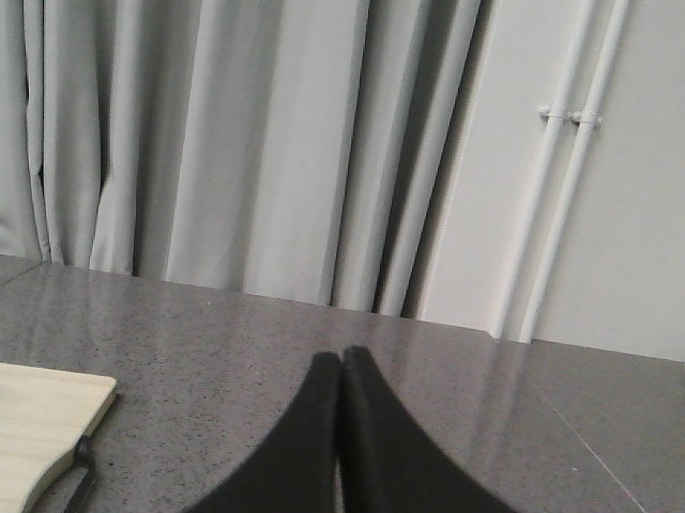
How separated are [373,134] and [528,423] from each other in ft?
1.41

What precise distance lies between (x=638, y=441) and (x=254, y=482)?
2.059 feet

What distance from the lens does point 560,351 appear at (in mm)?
807

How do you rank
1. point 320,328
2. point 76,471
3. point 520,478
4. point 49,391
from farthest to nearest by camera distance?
point 320,328, point 520,478, point 49,391, point 76,471

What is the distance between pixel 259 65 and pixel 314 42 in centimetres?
8.3

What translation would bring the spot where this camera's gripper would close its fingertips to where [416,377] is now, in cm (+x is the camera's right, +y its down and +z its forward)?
(8.2, 12.4, 49.9)

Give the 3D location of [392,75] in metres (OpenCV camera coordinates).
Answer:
(0.064, -0.237, 0.735)

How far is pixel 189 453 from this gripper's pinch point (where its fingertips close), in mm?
340

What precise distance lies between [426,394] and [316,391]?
20.20 inches

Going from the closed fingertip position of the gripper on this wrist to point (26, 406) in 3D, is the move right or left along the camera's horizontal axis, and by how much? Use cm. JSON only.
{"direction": "left", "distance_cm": 24.1}

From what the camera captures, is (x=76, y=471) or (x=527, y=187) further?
(x=527, y=187)

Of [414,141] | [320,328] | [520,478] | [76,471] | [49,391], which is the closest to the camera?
[76,471]

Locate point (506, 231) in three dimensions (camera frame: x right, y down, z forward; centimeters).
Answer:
(24.1, -2.0, 79.2)

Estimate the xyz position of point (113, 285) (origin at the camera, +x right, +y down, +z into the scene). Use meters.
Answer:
(-0.314, 0.055, 0.711)

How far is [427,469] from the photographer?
0.233 ft

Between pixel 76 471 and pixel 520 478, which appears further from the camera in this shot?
pixel 520 478

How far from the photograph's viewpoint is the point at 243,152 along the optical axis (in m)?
0.75

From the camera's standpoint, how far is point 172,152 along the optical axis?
74.8cm

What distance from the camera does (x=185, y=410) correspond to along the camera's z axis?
1.517 ft

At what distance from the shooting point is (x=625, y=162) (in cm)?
77.6

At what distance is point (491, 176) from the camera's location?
0.77 meters

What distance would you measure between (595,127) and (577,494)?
511 millimetres

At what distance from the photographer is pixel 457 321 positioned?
0.82 meters

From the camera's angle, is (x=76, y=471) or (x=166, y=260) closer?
(x=76, y=471)

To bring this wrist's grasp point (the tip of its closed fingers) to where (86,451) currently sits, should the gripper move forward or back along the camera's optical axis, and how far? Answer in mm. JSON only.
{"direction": "forward", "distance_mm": 251}

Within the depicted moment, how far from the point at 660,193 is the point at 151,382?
0.75 metres

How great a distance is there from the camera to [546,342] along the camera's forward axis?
0.83m
